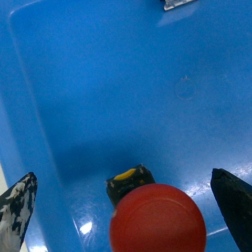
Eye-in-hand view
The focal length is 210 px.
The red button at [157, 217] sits 3 cm from the gripper's fingertips.
